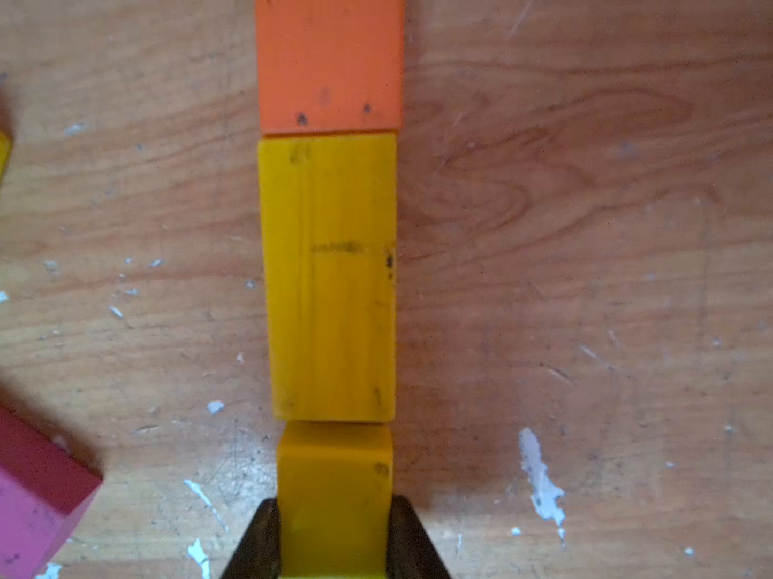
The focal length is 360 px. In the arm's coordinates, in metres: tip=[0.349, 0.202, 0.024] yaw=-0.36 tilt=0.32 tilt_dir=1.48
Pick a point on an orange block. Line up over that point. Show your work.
Orange block: at (331, 45)
Going straight down, the gripper lands at: (338, 517)
Offset right in the picture ≈ -0.001 m
Offset up in the picture ≈ 0.102 m
Picture right, in the arm's axes = (cos(yaw), sin(yaw)) = (cos(-0.36), sin(-0.36)) = (0.936, -0.352)
Picture up, in the arm's axes = (-sin(yaw), cos(yaw)) = (0.352, 0.936)
Move = offset right × picture right + offset up × picture up = -0.001 × (0.936, -0.352) + 0.102 × (0.352, 0.936) = (0.035, 0.096) m
Target = tip + move = (0.349, 0.202) + (0.035, 0.096) = (0.384, 0.298) m
Distance to move = √(0.035² + 0.096²) = 0.102 m
Already lined up (within 0.02 m)? 0.102 ≥ 0.02, so no
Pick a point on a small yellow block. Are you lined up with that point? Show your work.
Small yellow block: at (334, 457)
Going straight down, the gripper lands at: (338, 517)
Offset right in the picture ≈ 0.000 m
Offset up in the picture ≈ 0.022 m
Picture right, in the arm's axes = (cos(yaw), sin(yaw)) = (cos(-0.36), sin(-0.36)) = (0.936, -0.352)
Picture up, in the arm's axes = (-sin(yaw), cos(yaw)) = (0.352, 0.936)
Move = offset right × picture right + offset up × picture up = 0.000 × (0.936, -0.352) + 0.022 × (0.352, 0.936) = (0.008, 0.021) m
Target = tip + move = (0.349, 0.202) + (0.008, 0.021) = (0.357, 0.223) m
Distance to move = √(0.008² + 0.021²) = 0.022 m
Lined up (within 0.02 m)? 0.022 ≥ 0.02, so no
